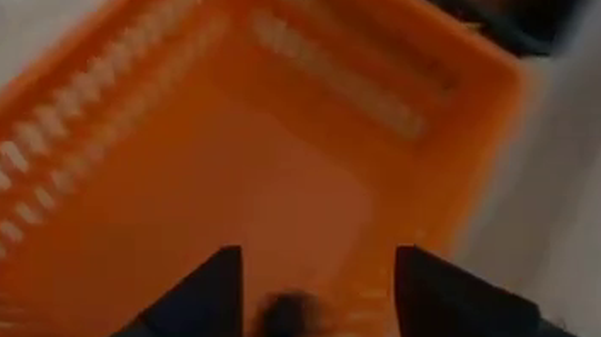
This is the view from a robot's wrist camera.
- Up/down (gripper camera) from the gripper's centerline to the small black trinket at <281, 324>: Down.
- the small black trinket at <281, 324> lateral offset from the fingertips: Left: 0.4 in.
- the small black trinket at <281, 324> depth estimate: 6.6 in.
